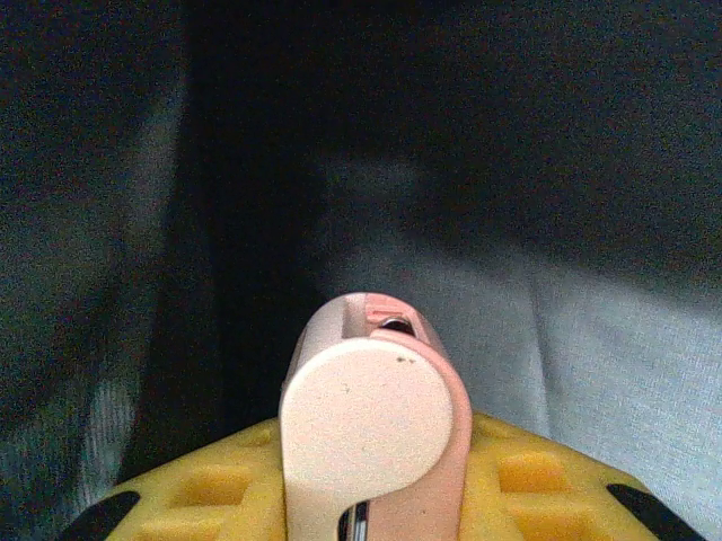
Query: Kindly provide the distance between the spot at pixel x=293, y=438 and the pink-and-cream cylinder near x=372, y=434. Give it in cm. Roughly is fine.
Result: 1 cm
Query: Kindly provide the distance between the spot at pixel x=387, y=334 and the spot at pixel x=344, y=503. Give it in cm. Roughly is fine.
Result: 3 cm
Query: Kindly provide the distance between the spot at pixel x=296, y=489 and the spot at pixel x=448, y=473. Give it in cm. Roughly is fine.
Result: 2 cm
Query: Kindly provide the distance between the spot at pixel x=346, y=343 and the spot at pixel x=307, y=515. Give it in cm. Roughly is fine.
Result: 3 cm
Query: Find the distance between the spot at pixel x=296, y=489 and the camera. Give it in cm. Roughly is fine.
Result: 7 cm
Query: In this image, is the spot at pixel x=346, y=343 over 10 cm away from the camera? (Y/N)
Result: N
